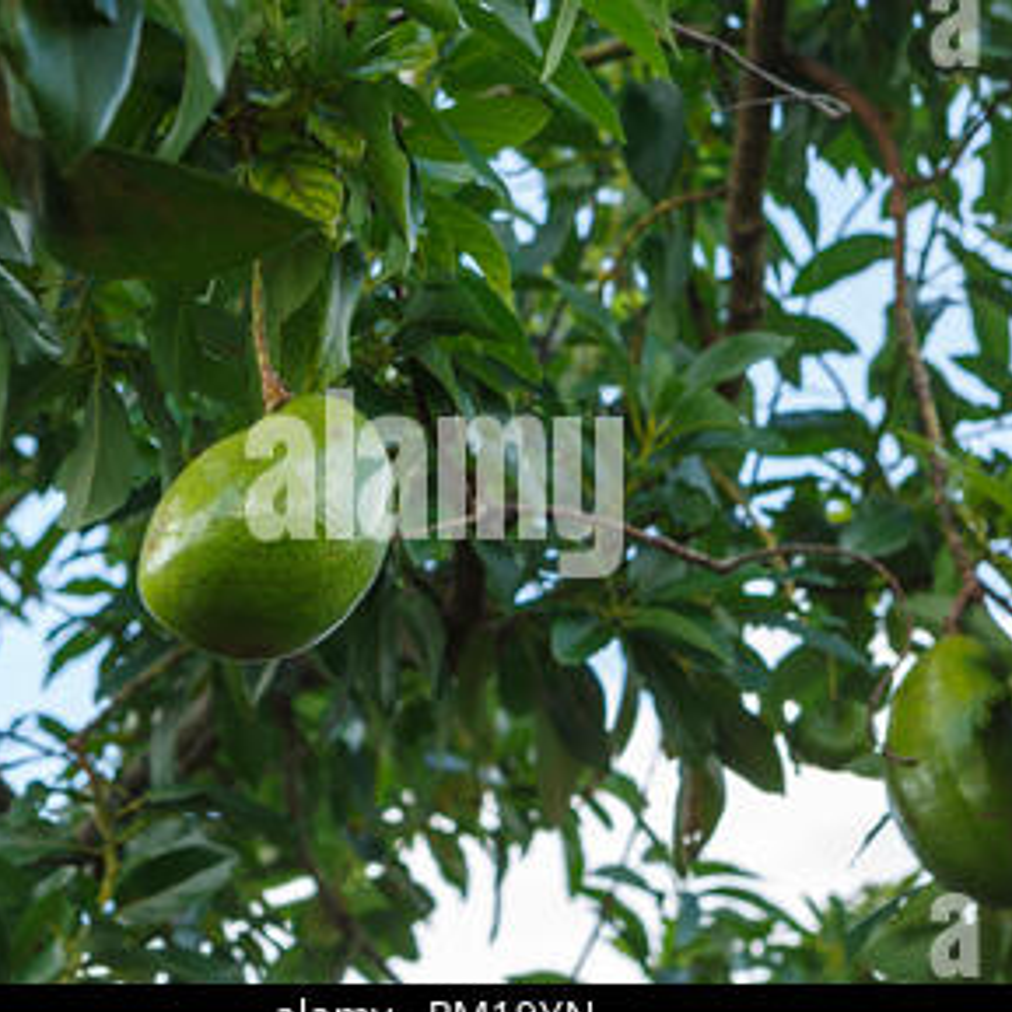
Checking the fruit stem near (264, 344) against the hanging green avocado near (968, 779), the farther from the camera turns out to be the hanging green avocado.
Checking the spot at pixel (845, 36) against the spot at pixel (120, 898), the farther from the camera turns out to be the spot at pixel (845, 36).
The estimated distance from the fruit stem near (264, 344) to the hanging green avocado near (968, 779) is 18.2 inches.
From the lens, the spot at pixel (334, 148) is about 39.8 inches away.
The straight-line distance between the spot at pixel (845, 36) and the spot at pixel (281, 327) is 34.3 inches.
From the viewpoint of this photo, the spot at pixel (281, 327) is 40.4 inches away.
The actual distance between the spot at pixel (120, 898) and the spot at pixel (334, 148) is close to 24.6 inches.
